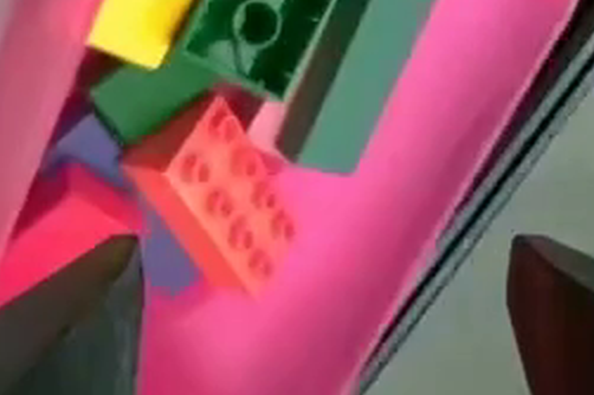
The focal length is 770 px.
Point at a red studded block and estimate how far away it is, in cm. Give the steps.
Pixel: (195, 169)
Edges: (175, 234), (266, 166)
Apparent size = √((266 − 175)² + (234 − 166)²) = 114 px
Physical size ≈ 3.5 cm
Distance from the camera = focal length × physical size ÷ apparent size = 770 × 3.5 ÷ 114 = 23.6 cm
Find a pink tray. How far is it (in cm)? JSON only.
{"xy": [254, 360], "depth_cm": 27.0}
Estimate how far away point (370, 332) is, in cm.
23.6
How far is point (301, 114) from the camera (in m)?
0.23
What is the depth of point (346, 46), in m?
0.23
